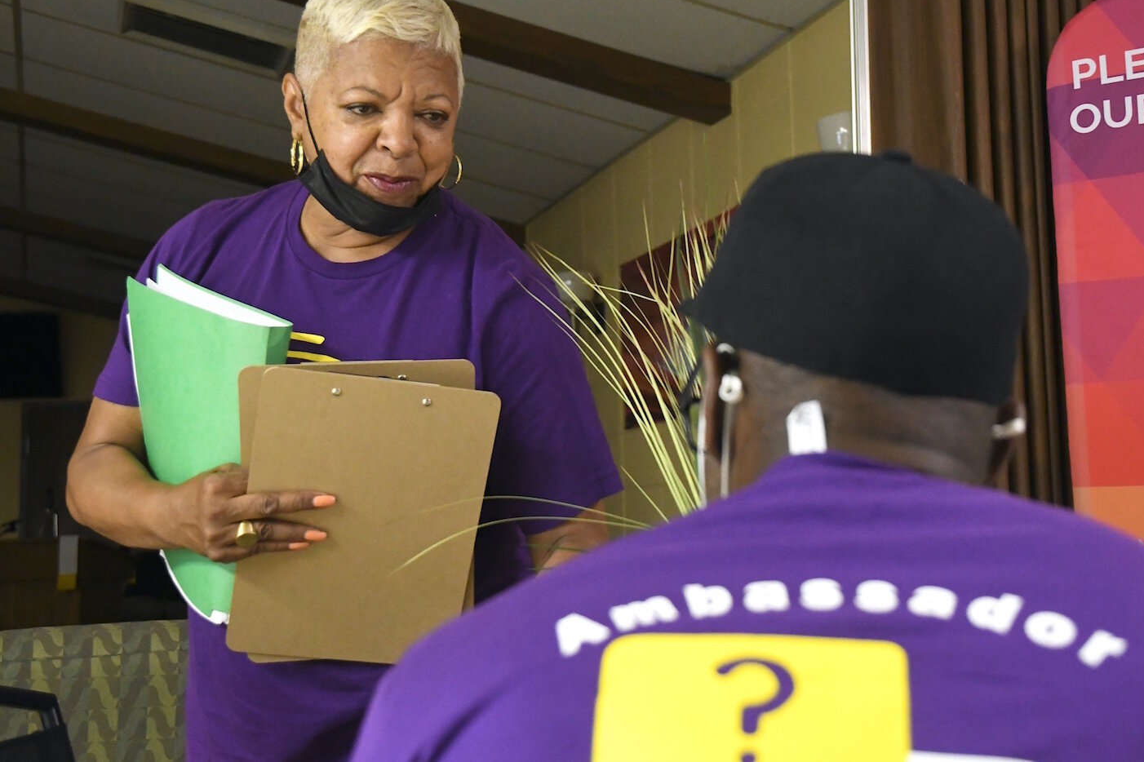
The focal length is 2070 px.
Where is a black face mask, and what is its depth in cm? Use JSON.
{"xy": [358, 201], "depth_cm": 188.0}
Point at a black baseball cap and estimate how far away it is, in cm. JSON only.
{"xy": [872, 278], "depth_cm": 121.5}
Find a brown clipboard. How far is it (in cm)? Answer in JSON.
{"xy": [374, 514], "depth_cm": 174.1}
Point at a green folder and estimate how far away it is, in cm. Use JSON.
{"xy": [196, 399], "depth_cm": 177.9}
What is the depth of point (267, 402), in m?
1.680
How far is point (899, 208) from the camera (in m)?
1.224
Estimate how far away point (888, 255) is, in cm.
121.5
